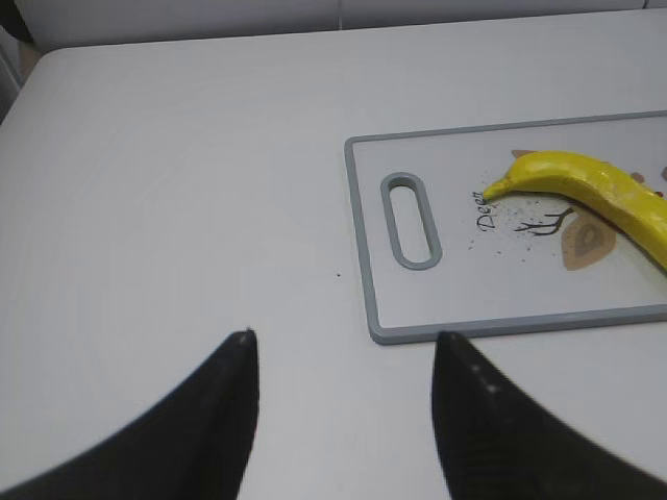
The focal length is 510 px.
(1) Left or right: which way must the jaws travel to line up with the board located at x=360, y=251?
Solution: Right
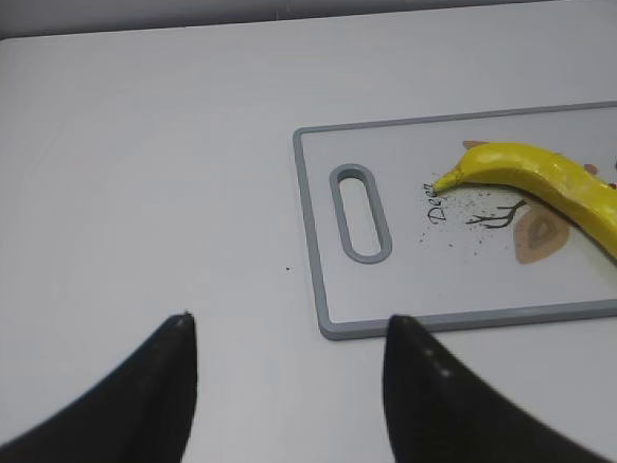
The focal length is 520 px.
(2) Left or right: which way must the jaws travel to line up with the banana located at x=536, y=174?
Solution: Right
